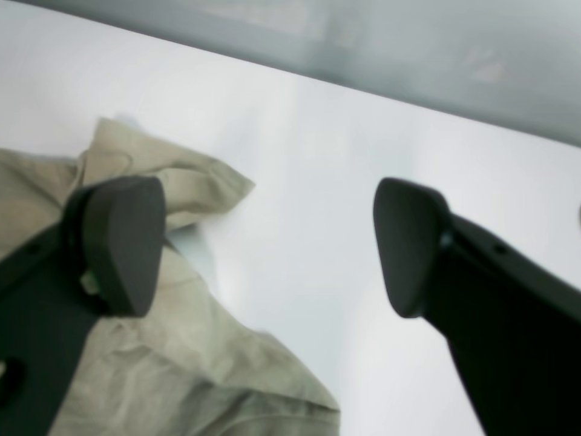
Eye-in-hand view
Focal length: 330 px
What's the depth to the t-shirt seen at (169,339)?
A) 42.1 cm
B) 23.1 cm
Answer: B
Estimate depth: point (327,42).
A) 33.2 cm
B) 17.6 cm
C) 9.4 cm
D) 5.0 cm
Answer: A
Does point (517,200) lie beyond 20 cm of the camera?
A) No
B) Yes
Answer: B
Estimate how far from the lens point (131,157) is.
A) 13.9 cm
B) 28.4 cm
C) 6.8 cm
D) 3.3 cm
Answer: B
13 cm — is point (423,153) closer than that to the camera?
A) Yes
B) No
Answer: B
